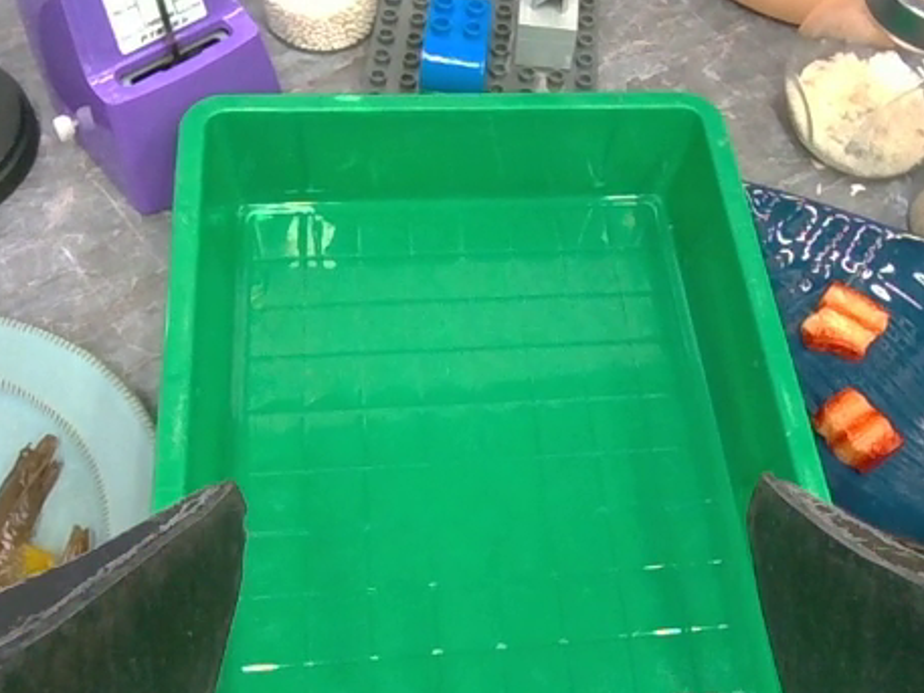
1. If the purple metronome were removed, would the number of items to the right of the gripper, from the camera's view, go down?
no
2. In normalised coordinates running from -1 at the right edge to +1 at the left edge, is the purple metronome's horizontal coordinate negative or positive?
positive
